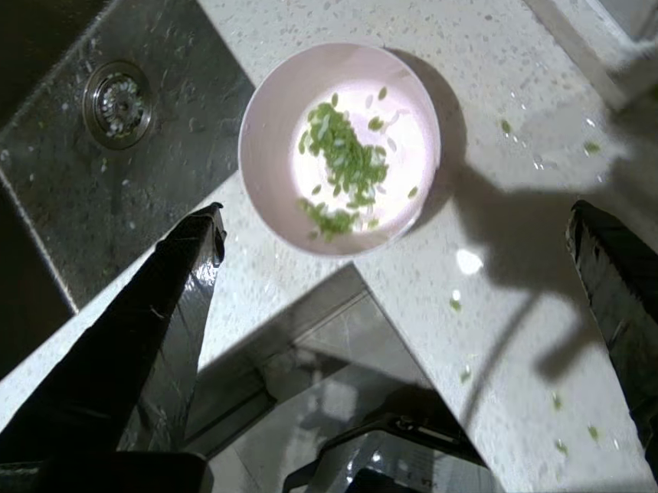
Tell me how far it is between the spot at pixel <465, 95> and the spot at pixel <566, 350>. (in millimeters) approx 148mm
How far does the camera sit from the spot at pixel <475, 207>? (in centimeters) I'd say 26.6cm.
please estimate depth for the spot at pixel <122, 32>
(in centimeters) 62.4cm, roughly.
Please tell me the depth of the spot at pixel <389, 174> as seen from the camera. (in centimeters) The camera is 28.4cm from the spot at pixel <389, 174>.
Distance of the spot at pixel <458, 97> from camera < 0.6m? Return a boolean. True
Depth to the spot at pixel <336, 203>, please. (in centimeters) The camera is 30.0cm from the spot at pixel <336, 203>.
